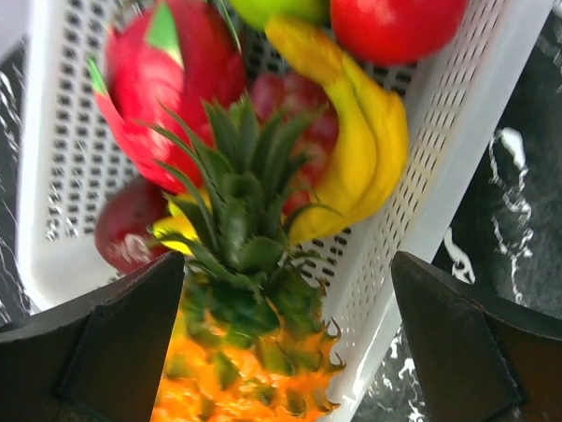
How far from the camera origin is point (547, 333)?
0.06 metres

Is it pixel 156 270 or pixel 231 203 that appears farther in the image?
pixel 231 203

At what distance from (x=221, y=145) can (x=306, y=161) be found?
0.04 metres

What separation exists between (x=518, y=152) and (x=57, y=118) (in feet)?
1.00

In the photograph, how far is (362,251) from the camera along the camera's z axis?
0.862 ft

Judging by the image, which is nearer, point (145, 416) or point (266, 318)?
point (145, 416)

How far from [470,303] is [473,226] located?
0.18 meters

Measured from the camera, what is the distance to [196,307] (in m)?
0.16

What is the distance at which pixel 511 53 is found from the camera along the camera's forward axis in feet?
0.44

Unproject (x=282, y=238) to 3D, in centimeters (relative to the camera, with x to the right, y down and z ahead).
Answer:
(0.1, 1.3, 17.0)

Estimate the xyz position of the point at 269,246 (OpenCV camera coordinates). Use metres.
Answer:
(-0.005, 0.016, 0.158)

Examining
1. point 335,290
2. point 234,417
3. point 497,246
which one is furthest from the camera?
point 335,290

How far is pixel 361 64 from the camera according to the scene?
0.807ft

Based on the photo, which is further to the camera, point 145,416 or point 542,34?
point 542,34

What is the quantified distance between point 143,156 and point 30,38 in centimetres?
10.0

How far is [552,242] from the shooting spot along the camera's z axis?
0.749ft

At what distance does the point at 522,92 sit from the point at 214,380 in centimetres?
23.7

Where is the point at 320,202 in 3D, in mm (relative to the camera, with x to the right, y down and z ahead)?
(22, -5, 206)

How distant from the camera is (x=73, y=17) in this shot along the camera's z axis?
0.23 meters

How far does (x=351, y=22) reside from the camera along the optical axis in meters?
0.18

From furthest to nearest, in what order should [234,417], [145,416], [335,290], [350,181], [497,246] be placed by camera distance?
[335,290], [497,246], [350,181], [234,417], [145,416]

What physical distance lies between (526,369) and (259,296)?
109 millimetres

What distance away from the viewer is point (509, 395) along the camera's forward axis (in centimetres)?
6.9
